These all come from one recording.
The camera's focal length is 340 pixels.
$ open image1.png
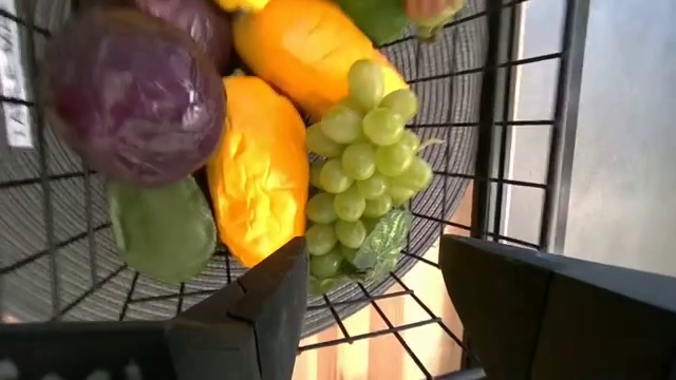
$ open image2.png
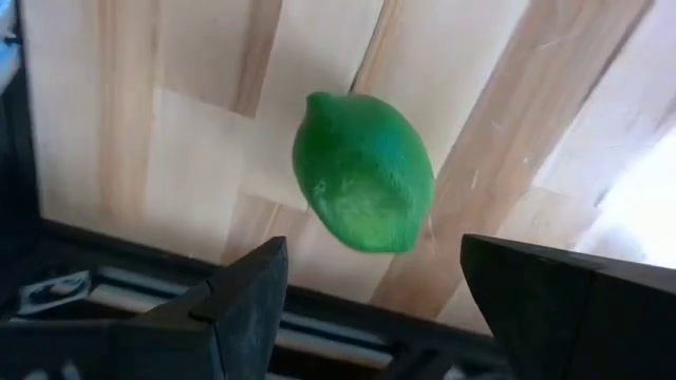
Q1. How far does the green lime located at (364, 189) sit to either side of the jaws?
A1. left 0.4 cm

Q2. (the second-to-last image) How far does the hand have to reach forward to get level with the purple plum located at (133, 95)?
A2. about 2.3 cm

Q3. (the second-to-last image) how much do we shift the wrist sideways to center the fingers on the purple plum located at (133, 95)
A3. left 8.2 cm

